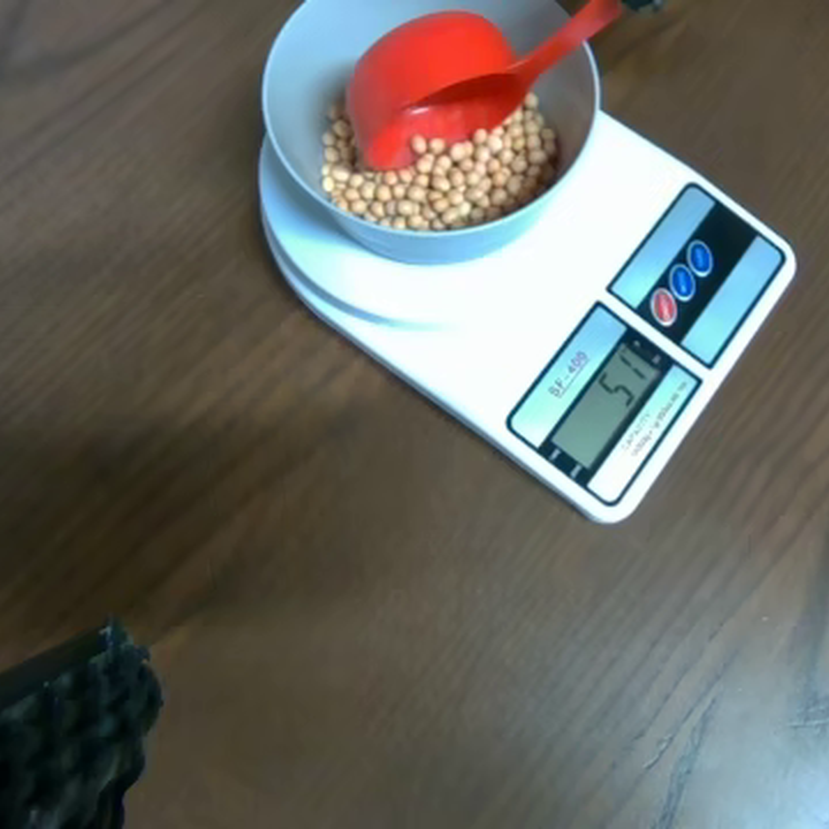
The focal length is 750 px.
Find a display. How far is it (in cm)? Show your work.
Location: (618, 392)
Edges: (571, 454), (642, 358)
Apparent size = sqrt((642 - 571)^2 + (454 - 358)^2) = 119 px
Actual size: about 5.1 cm
Depth = focal length * actual size / apparent size = 750 * 5.1 / 119 = 32.1 cm
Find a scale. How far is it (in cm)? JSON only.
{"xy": [572, 337], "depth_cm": 30.9}
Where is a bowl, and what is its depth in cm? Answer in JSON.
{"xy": [305, 88], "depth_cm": 28.4}
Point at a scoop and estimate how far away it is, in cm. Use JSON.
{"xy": [443, 81], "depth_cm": 24.5}
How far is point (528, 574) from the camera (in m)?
0.30
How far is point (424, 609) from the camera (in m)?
0.30
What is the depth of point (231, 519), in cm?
30.3
